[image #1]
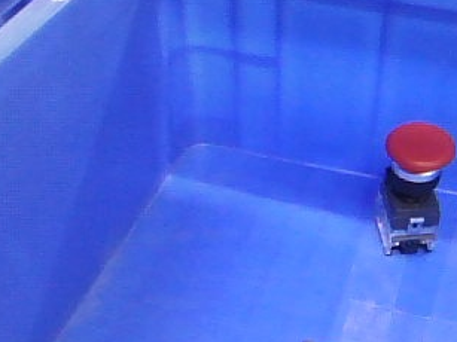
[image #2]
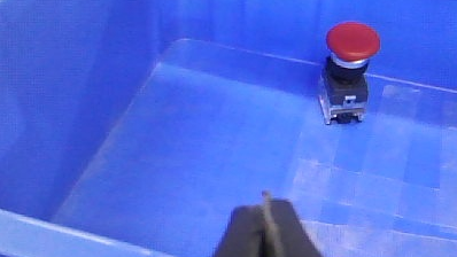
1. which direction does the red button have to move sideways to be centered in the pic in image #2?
left
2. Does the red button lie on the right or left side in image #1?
right
